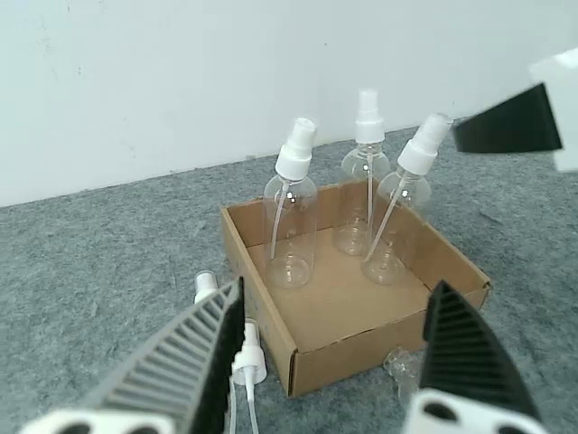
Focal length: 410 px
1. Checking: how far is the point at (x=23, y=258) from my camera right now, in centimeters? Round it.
I'd say 44 centimeters.
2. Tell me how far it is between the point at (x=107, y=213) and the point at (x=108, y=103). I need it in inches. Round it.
Approximately 5 inches.
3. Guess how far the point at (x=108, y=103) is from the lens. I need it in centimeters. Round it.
Close to 51 centimeters.
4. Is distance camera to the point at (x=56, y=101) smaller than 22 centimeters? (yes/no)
No
